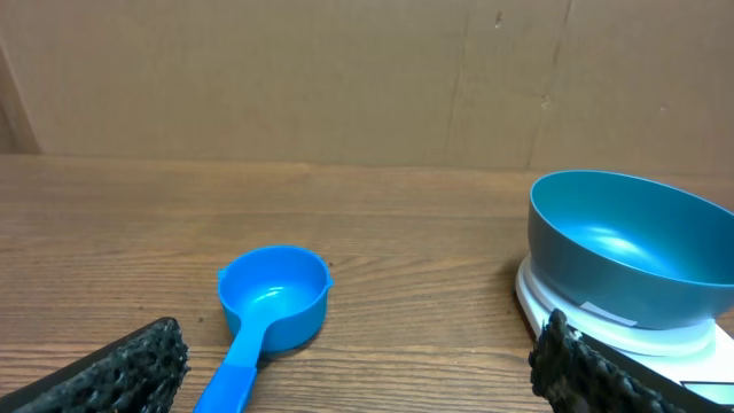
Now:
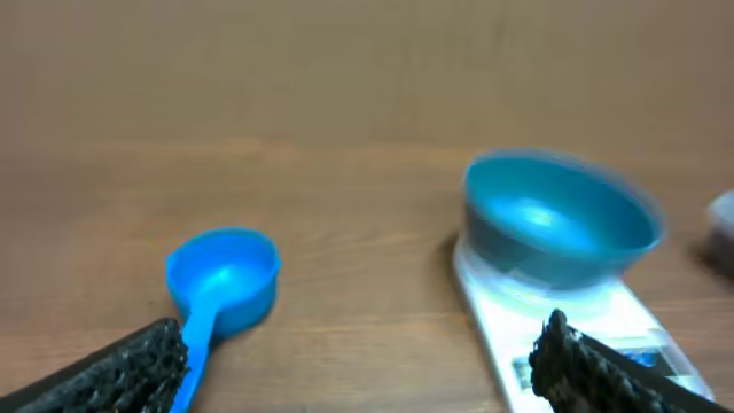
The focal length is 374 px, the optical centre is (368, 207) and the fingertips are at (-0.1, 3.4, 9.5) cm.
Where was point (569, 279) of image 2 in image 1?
[653, 311]
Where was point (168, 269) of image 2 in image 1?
[218, 285]
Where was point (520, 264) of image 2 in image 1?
[591, 290]
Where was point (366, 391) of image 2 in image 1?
out of view
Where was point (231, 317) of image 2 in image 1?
[279, 337]
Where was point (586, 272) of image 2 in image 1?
[673, 305]
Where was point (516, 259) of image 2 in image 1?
[586, 283]
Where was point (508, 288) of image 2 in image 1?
[581, 321]
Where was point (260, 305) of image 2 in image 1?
[309, 326]
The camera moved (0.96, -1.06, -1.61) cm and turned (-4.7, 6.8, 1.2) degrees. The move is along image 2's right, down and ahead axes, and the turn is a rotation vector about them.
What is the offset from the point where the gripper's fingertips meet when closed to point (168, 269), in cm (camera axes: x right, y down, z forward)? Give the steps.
Same point in image 1: (218, 285)
Lens distortion: small
With the camera's turn undone = (218, 285) rotated by (4.7, -6.8, -1.2) degrees = (168, 261)
Parallax in y = 261 - 269 = -8 px, too small to triangulate
Depth by eye ~ 29.4 cm
Right of the camera ~ -15.9 cm
Down from the camera ~ 4.9 cm
From the fingertips = (right, down, depth) - fingertips = (-15.9, 4.9, 29.4) - (-0.1, 3.4, 9.5) = (-15.8, 1.5, 19.9) cm
Is that point where the fingertips would close? no
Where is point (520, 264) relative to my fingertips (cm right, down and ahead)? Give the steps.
Same point in image 1: (591, 290)
Lens distortion: small, but there's too little parallax to triangulate reliably
Depth by eye ~ 30.4 cm
Right of the camera = (x - centre x) * depth / focal length = (520 - 368) * 30.4 / 374 = 12.4 cm
Down from the camera = (y - centre y) * depth / focal length = (264 - 207) * 30.4 / 374 = 4.6 cm
From the fingertips = (right, down, depth) - fingertips = (12.4, 4.6, 30.4) - (-0.1, 3.4, 9.5) = (12.5, 1.2, 20.9) cm
Is that point where the fingertips would close? no
